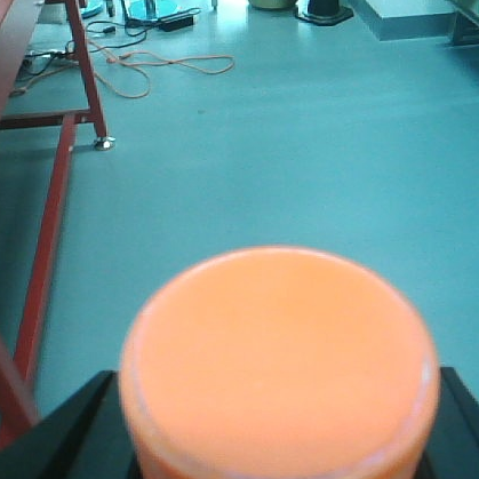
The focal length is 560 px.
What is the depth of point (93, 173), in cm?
195.7
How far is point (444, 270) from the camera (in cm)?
160.5
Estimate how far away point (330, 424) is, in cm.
8.3
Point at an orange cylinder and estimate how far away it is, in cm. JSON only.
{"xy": [281, 362], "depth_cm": 9.1}
